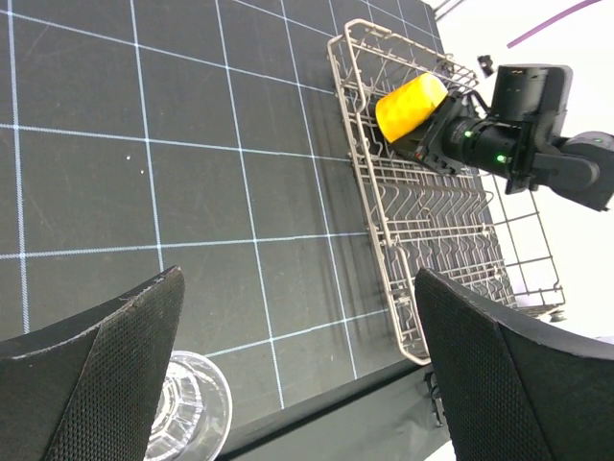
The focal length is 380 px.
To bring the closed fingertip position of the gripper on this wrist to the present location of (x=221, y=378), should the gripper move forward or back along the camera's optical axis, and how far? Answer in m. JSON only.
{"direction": "forward", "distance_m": 0.115}

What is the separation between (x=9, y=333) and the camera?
0.271 meters

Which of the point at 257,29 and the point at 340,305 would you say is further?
the point at 257,29

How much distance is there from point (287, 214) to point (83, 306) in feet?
0.760

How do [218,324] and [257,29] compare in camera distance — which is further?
[257,29]

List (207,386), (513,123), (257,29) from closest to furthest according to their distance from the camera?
(207,386), (513,123), (257,29)

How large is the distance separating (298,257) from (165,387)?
0.646 ft

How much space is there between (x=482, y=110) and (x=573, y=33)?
38.6 centimetres

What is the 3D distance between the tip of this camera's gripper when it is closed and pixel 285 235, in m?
0.295

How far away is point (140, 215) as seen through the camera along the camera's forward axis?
0.349m

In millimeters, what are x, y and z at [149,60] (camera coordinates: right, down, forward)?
(-167, -182, 393)

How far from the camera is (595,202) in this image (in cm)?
35.8

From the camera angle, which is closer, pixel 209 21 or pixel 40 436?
pixel 40 436

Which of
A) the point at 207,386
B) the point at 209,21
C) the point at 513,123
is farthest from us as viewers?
the point at 209,21

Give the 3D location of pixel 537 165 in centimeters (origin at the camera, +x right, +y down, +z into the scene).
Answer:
(23.0, -6.7, 37.4)

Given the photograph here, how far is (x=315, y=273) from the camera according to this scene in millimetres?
455

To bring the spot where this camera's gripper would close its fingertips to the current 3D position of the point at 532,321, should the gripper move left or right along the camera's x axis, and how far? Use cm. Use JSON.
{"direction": "right", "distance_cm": 6.0}

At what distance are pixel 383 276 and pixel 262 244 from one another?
151 mm

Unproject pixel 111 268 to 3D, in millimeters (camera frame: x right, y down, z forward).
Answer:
(-169, 31, 323)

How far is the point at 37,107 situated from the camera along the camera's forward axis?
0.320m

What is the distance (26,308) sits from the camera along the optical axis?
0.281m

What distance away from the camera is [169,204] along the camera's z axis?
368mm

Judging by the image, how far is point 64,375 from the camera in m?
0.075

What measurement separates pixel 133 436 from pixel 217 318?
26.7 centimetres

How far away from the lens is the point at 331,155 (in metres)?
0.525

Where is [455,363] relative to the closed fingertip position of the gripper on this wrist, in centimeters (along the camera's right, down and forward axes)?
(4.8, 2.1, -3.6)

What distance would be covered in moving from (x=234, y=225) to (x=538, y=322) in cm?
34.3
